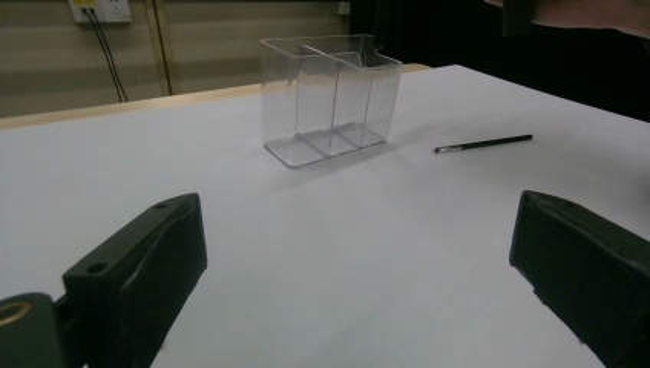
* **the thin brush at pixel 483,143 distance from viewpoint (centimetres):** 37.7
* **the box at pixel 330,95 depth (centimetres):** 28.6
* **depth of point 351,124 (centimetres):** 31.9
